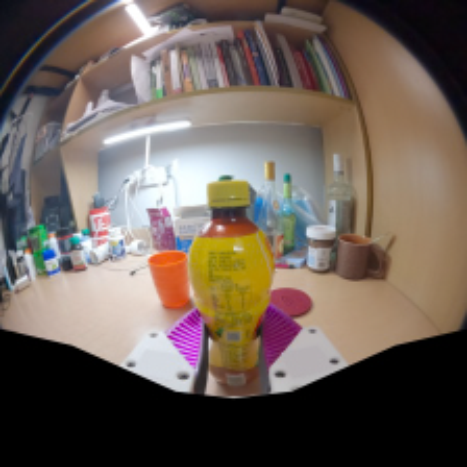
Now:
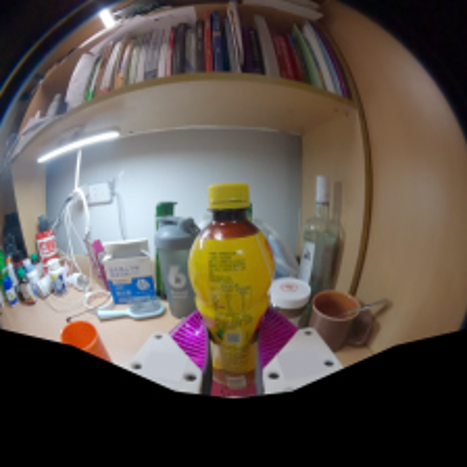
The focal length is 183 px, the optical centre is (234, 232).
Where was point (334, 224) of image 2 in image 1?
[348, 187]
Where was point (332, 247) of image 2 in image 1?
[348, 202]
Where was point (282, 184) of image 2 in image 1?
[309, 166]
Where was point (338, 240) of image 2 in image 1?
[353, 198]
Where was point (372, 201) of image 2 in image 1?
[371, 168]
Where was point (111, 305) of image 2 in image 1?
hidden
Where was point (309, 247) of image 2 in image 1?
[332, 202]
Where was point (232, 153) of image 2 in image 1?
[269, 142]
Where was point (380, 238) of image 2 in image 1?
[380, 192]
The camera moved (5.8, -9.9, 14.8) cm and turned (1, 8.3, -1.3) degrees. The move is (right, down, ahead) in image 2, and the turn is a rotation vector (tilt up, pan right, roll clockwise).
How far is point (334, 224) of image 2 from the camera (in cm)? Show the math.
Same point in image 1: (348, 187)
Lens distortion: too large to triangulate
Depth by eye ≈ 34.4 cm
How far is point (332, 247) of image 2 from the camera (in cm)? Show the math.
Same point in image 1: (348, 202)
Lens distortion: too large to triangulate
Depth by eye ≈ 34.1 cm
